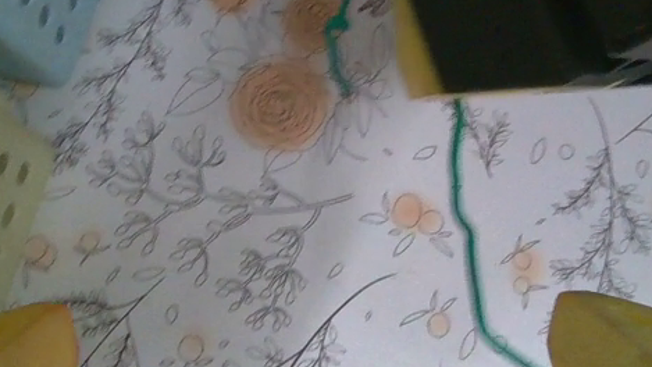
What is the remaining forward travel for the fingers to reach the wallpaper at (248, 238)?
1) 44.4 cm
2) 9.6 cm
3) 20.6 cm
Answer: 2
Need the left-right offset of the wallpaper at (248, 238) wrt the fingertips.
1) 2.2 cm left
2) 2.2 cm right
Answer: 1
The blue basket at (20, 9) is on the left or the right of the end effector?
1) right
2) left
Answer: 2
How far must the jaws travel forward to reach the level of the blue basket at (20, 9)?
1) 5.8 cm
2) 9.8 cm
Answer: 2
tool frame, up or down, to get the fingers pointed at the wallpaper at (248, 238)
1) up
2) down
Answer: 2
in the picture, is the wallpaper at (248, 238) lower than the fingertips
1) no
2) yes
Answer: 1
